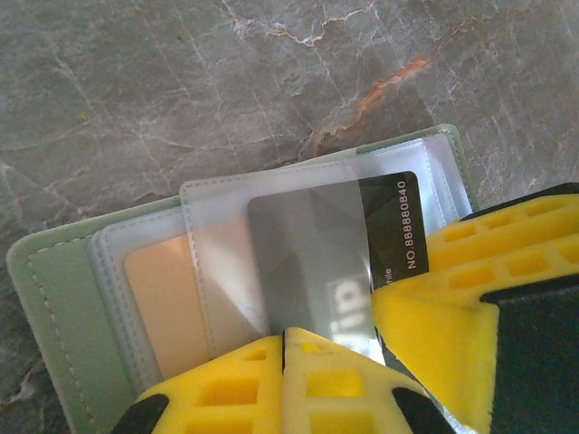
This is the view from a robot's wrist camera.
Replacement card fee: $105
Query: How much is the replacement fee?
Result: The replacement card fee is $105.
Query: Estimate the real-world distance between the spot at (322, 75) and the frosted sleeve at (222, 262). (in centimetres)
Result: roughly 7.5cm
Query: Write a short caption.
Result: Gripper reaching for a card in a wallet
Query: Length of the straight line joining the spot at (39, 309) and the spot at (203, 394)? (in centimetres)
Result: roughly 4.2cm
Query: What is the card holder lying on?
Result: A grey marbled surface
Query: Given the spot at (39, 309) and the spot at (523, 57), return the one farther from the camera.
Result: the spot at (523, 57)
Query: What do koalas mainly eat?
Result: Eucalyptus leaves
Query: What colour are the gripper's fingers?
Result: The gripper's fingers are yellow and black.
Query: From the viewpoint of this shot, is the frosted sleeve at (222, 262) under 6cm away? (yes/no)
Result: no
